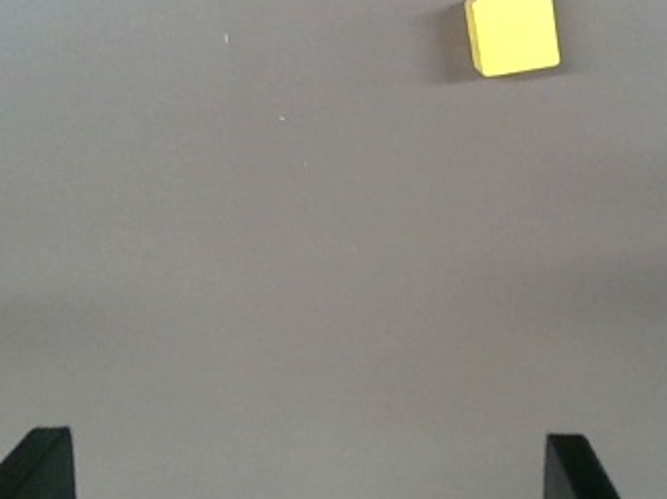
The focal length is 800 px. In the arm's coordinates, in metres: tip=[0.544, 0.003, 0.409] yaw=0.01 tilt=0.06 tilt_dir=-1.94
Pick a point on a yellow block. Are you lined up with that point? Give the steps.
Yellow block: pixel (514, 30)
Going straight down, the gripper lands at: (362, 145)
Offset right in the picture ≈ 0.098 m
Offset up in the picture ≈ 0.081 m
Picture right, in the arm's axes = (cos(yaw), sin(yaw)) = (cos(0.01), sin(0.01)) = (1.000, 0.010)
Picture up, in the arm's axes = (-sin(yaw), cos(yaw)) = (-0.010, 1.000)
Move = offset right * picture right + offset up * picture up = 0.098 * (1.000, 0.010) + 0.081 * (-0.010, 1.000) = (0.097, 0.082) m
New position = tip + move = (0.544, 0.003) + (0.097, 0.082) = (0.641, 0.085) m
Distance to move = sqrt(0.097^2 + 0.082^2) = 0.127 m
Lined up (within 0.02 m)? 0.127 >= 0.02, so no
